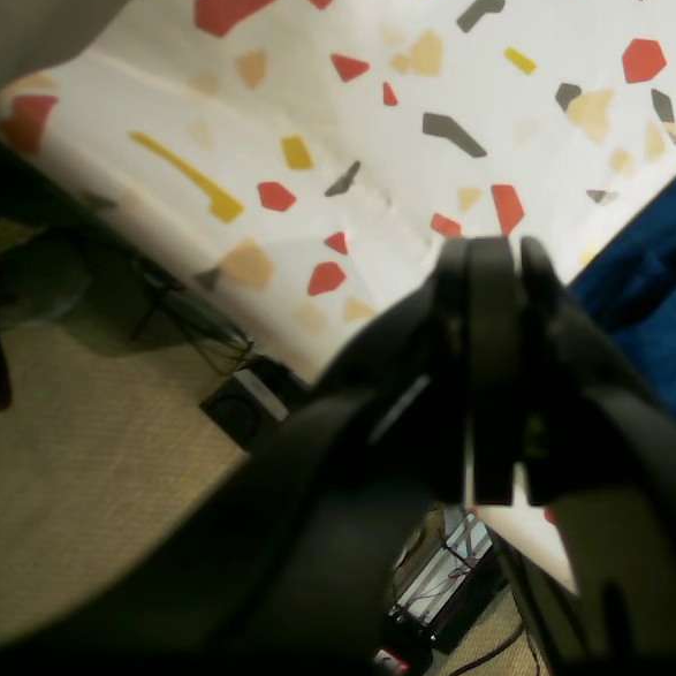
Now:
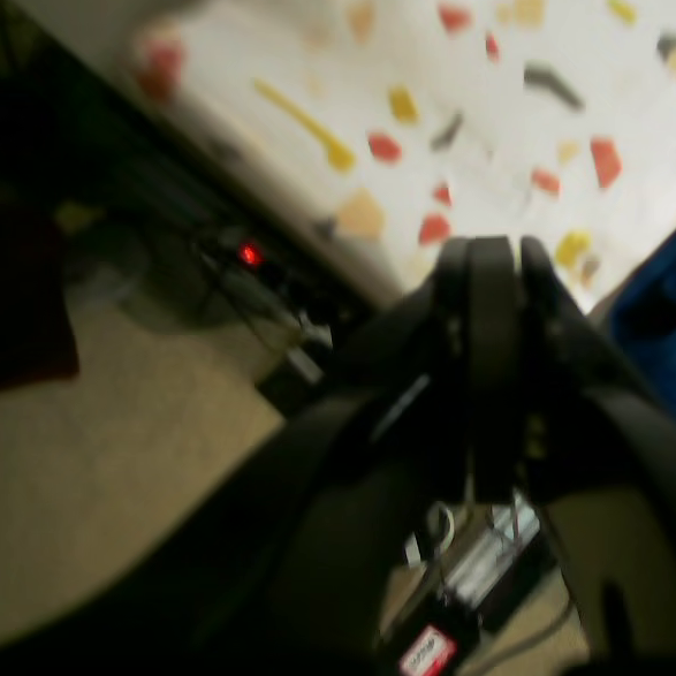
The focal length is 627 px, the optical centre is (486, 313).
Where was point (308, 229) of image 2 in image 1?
[190, 280]
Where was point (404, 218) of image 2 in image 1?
[295, 266]
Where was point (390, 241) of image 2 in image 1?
[279, 290]
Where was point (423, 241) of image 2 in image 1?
[313, 290]
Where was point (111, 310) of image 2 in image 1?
[48, 330]
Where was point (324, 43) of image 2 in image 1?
[212, 89]
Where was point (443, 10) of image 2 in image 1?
[338, 60]
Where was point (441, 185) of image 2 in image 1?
[336, 233]
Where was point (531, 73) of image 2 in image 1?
[430, 121]
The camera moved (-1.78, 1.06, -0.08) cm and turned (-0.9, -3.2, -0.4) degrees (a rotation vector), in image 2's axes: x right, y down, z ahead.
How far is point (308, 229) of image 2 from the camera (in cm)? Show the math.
In image 1: (190, 280)
Lens distortion: small
With the camera's turn undone = (190, 280) rotated by (0.9, 3.2, 0.4) degrees = (232, 269)
Shift in x = 232 - 308 = -76 px
Pixels from centre = 232 - 486 = -254 px
Depth = (focal length * move right - pixels from centre * move ahead) / shift = (627 * (-1.78) - (-254) * (-0.08)) / (-76) = (-1116.06 - 20.32) / (-76) = -1136.38 / (-76) = 15.0 cm
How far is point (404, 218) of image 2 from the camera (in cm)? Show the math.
In image 1: (295, 266)
Lens distortion: small
With the camera's turn undone = (295, 266) rotated by (0.9, 3.2, 0.4) degrees = (333, 256)
Shift in x = 333 - 404 = -71 px
Pixels from centre = 333 - 486 = -153 px
Depth = (focal length * move right - pixels from centre * move ahead) / shift = (627 * (-1.78) - (-153) * (-0.08)) / (-71) = (-1116.06 - 12.24) / (-71) = -1128.3 / (-71) = 15.9 cm
